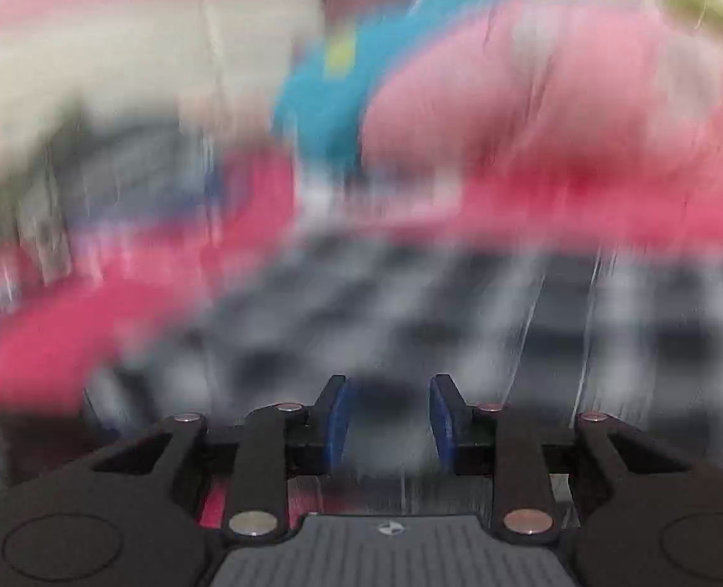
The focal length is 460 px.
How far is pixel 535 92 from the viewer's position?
1.557ft

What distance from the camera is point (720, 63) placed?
33.8 cm

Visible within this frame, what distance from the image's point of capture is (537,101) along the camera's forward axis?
47.5cm

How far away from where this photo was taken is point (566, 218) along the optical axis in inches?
16.16

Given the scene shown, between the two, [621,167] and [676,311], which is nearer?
[676,311]

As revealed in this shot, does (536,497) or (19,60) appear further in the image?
(19,60)

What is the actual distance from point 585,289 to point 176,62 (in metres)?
1.085

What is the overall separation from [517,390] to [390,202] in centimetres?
36.6

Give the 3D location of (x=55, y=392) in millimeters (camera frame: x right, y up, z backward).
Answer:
(-202, -67, -257)

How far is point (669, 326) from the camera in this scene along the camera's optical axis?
0.623 feet

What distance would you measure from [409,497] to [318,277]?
198 millimetres

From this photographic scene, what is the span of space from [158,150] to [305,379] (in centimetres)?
51.1

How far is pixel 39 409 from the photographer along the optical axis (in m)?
0.245

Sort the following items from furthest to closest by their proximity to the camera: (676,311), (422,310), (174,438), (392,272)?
(392,272)
(422,310)
(676,311)
(174,438)

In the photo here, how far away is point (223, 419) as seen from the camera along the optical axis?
197 millimetres

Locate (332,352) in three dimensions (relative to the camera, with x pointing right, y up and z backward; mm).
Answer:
(-15, -30, -239)

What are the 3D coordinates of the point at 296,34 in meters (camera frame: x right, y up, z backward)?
(-0.202, 0.765, -1.237)

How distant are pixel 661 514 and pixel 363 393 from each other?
0.531 feet

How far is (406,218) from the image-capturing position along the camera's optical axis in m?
0.473

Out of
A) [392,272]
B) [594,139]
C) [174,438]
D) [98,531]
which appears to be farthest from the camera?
[594,139]

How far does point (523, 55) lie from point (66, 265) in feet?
1.911

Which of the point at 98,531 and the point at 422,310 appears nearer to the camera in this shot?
the point at 98,531

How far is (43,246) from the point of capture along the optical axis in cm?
52.8
